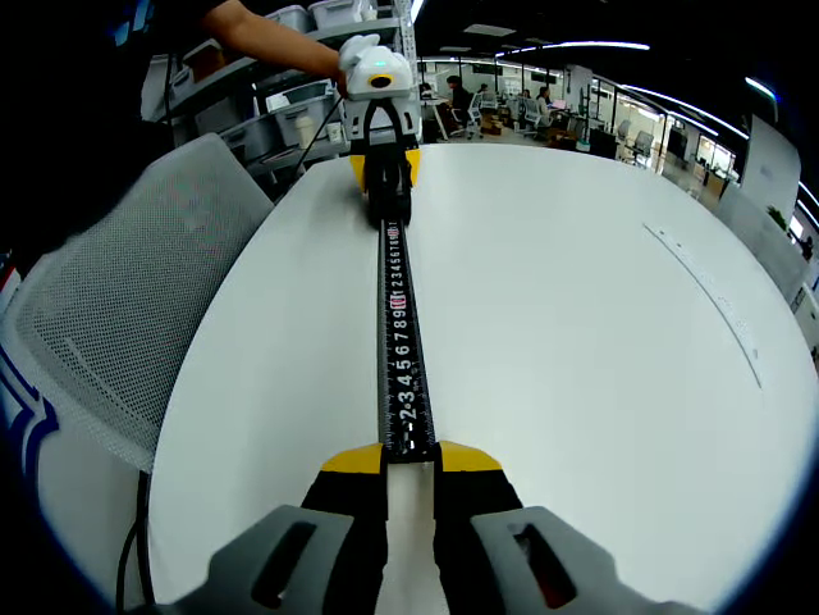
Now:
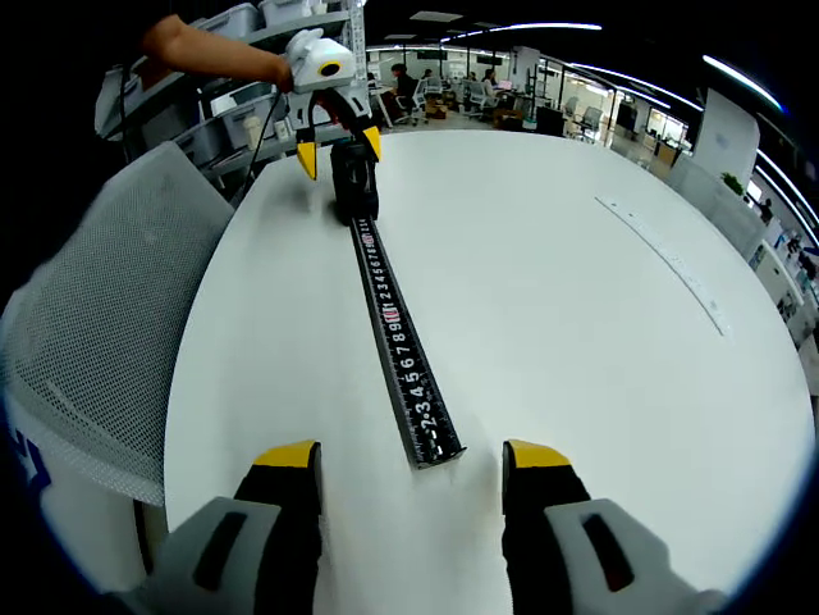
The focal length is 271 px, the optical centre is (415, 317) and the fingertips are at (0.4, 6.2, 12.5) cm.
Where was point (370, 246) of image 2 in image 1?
[393, 239]
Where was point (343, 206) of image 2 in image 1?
[377, 210]
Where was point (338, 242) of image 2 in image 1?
[366, 244]
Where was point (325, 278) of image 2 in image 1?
[347, 280]
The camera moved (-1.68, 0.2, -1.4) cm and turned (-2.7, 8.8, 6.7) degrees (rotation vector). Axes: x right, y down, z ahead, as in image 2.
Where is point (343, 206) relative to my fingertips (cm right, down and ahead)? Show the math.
Match in image 1: (377, 210)
Lens distortion: too large to triangulate
Depth ≈ 27.8 cm
Right of the camera ≈ -8.0 cm
Down from the camera ≈ -12.3 cm
From the fingertips = (right, down, depth) - fingertips = (-8.0, -12.3, 27.8) - (0.4, 6.2, 12.5) = (-8.4, -18.5, 15.3) cm
Would closing now pinch that exact spot? no
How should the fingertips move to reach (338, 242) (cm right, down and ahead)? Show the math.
Match in image 1: (366, 244)
Lens distortion: too large to triangulate
Depth ≈ 26.5 cm
Right of the camera ≈ -7.9 cm
Down from the camera ≈ -7.7 cm
From the fingertips = (right, down, depth) - fingertips = (-7.9, -7.7, 26.5) - (0.4, 6.2, 12.5) = (-8.3, -13.9, 14.0) cm
Would closing now pinch that exact spot? no
